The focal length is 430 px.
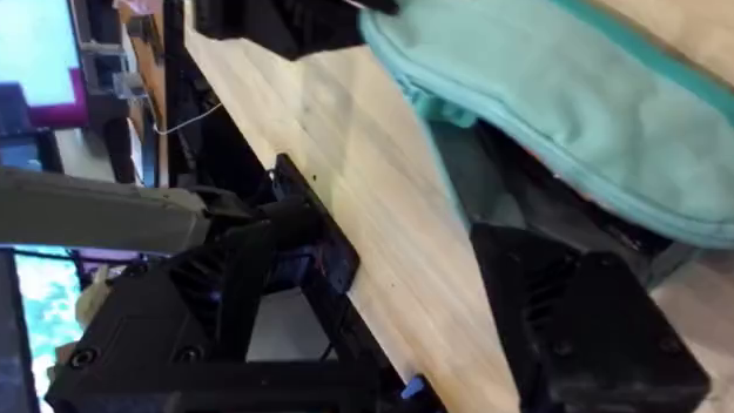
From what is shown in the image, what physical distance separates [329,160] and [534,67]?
32.9cm

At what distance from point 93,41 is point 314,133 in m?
1.735

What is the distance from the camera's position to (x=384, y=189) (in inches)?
16.40

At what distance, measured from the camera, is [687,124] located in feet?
0.545

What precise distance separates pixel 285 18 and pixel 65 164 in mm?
3295

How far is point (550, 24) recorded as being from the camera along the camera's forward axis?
0.662ft

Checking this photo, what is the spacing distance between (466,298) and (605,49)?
22.2 centimetres

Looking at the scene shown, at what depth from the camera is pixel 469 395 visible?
0.380m

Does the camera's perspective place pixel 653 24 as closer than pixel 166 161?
Yes

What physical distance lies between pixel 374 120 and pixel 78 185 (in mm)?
264

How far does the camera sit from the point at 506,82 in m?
0.182

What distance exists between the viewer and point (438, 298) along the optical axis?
386 mm

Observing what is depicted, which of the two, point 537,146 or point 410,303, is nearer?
point 537,146

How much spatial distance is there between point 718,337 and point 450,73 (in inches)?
7.41

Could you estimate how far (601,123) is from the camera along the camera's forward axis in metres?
0.162

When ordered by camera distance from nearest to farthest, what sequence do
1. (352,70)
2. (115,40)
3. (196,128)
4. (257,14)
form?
1. (257,14)
2. (352,70)
3. (115,40)
4. (196,128)

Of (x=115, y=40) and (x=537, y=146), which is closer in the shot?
(x=537, y=146)

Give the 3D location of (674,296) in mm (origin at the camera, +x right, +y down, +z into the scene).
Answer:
(163, 48, 226)

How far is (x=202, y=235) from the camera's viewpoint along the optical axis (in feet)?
1.418

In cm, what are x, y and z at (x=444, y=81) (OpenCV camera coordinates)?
(3.6, -5.9, 20.1)

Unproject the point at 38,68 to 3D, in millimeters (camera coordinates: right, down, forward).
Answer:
(-1199, -505, 1566)

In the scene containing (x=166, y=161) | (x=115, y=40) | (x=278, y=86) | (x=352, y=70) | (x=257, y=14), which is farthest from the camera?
(x=115, y=40)

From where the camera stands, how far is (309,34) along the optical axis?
271mm
